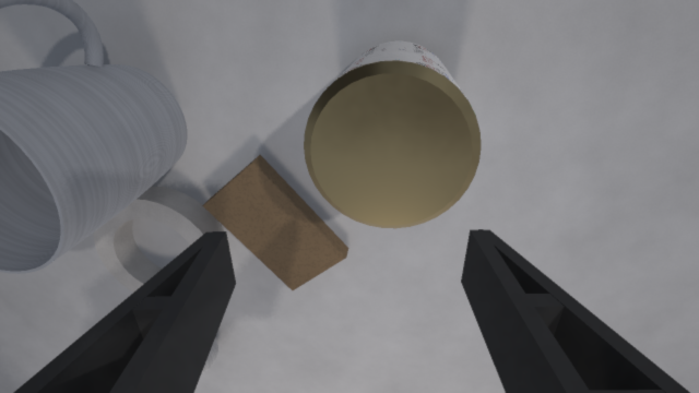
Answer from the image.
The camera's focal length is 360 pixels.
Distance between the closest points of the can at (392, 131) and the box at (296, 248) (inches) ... 2.7
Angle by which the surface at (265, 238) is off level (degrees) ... 0
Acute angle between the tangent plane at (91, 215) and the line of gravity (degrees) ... 1
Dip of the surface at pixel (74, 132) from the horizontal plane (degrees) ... 89
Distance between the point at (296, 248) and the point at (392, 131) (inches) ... 7.0
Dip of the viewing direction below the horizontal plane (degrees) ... 62
